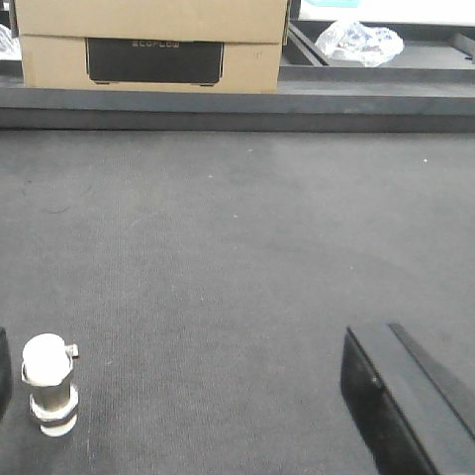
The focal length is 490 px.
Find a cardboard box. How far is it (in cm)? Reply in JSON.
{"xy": [116, 45], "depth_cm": 86.5}
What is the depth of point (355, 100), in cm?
94.8
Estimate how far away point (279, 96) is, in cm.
92.5
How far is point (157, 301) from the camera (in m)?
0.567
